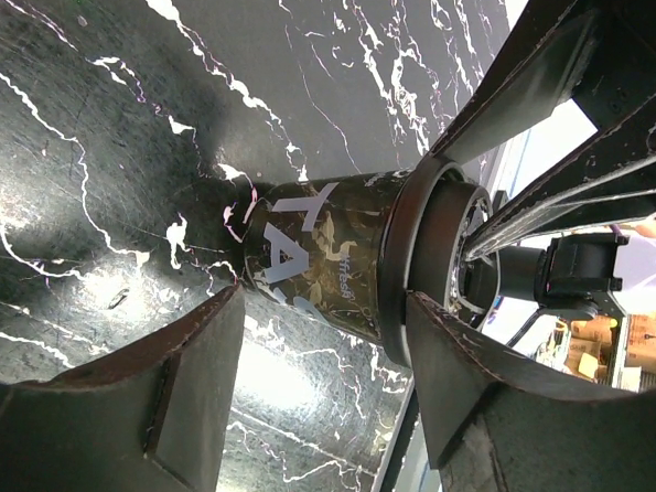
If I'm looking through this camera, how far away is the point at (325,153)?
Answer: around 0.266 metres
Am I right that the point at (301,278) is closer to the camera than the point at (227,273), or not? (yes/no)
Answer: yes
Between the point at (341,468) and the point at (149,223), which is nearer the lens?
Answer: the point at (149,223)
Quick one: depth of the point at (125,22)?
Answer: around 0.162 metres
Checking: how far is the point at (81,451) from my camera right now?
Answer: around 0.055 metres
